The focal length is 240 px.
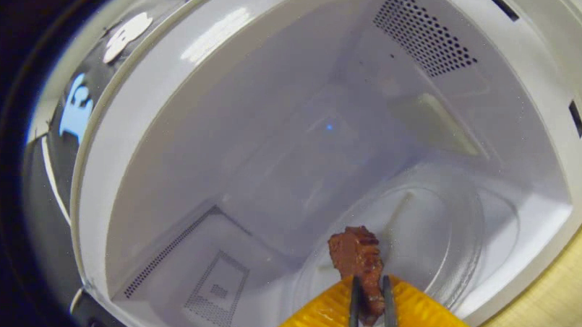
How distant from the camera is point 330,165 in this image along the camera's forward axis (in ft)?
1.128

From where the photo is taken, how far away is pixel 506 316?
0.073 meters

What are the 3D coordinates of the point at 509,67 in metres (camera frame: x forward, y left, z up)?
(0.054, -0.080, 0.049)

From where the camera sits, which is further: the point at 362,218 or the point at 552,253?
the point at 362,218

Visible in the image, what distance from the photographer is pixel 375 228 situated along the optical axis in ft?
0.773

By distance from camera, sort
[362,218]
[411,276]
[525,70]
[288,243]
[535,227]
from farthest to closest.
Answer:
1. [288,243]
2. [362,218]
3. [411,276]
4. [535,227]
5. [525,70]

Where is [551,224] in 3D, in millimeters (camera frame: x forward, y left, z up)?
(66, -154, -38)

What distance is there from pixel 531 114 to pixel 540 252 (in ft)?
0.322

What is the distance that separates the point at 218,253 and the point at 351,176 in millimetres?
230

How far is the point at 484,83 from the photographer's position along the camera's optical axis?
0.249ft

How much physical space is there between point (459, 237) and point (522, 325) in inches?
4.02

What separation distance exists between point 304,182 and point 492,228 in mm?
268

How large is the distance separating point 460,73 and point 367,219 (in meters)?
0.223

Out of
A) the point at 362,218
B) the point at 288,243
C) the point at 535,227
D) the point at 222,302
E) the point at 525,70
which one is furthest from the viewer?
the point at 288,243

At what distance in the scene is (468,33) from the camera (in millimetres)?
60

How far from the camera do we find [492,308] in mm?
75

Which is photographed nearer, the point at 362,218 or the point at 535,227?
the point at 535,227

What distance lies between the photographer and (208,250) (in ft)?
0.907

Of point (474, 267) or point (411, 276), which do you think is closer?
point (474, 267)

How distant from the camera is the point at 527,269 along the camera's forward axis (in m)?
0.068

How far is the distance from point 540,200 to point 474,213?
0.058 meters

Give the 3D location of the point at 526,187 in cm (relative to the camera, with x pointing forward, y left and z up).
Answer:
(9.4, -15.5, -1.4)

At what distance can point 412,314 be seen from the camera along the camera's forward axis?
7.1 cm
